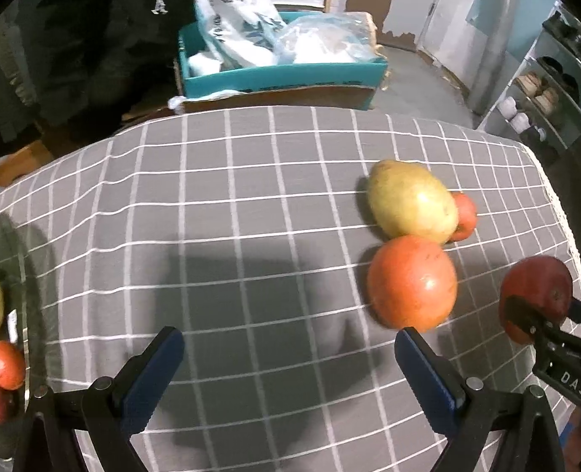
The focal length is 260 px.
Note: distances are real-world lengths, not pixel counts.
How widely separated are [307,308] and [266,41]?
16.95 inches

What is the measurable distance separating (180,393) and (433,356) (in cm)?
14.3

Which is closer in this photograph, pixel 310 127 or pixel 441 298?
pixel 441 298

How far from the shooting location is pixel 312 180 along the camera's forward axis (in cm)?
21.8

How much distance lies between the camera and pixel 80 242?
0.519ft

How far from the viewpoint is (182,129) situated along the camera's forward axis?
211 mm

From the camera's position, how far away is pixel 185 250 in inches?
6.80

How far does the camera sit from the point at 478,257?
214 mm

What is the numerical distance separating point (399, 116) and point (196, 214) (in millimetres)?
231

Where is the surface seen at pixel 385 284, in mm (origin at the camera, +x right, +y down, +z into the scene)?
(57, 29, 147)

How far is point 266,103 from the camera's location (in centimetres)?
37.9

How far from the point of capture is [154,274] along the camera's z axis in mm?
158

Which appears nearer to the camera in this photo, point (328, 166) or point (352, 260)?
point (352, 260)

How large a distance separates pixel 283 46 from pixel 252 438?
50.9 centimetres

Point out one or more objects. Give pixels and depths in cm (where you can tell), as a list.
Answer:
- yellow-green pear (410, 201): 16.1 cm
- teal box (281, 75): 33.9 cm
- small tangerine (465, 216): 18.5 cm
- dark glass plate (16, 256)

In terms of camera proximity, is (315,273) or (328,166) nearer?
(315,273)

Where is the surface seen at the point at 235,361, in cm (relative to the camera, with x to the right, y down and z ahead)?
(-3.6, 8.0, 14.9)

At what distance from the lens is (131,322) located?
0.454 feet
